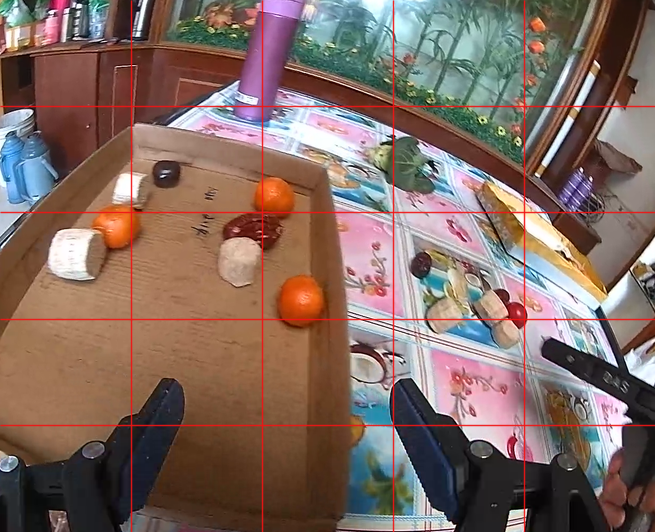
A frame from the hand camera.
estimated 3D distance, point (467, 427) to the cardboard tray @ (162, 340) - 21.1 cm
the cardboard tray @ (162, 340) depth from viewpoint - 16.2 cm
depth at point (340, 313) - 18.4 cm
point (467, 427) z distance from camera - 19.8 cm
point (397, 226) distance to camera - 35.3 cm
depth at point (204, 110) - 41.8 cm
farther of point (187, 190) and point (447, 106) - point (447, 106)
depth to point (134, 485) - 5.5 cm
